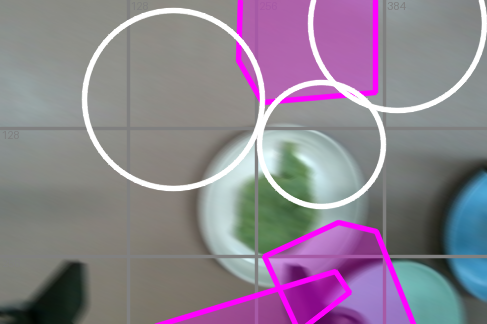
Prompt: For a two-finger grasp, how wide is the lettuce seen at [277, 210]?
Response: Approx. 11.5 cm.

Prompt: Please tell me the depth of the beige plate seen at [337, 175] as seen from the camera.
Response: Approx. 42.1 cm.

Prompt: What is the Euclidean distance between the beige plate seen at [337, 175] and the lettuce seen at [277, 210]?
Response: Approx. 8.6 cm.

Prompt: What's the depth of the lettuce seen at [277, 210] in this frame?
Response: Approx. 41.6 cm.

